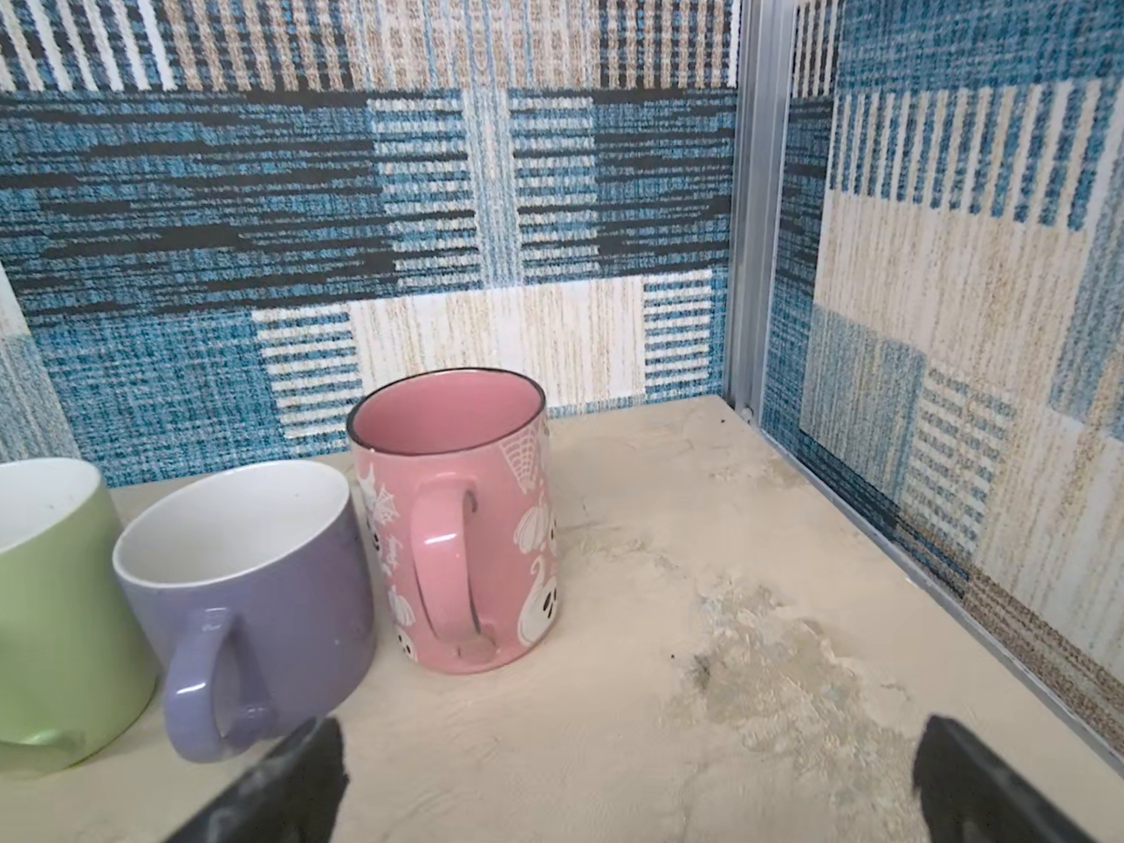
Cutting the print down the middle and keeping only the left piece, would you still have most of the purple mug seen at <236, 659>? yes
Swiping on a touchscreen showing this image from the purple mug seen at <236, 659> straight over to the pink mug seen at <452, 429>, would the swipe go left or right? right
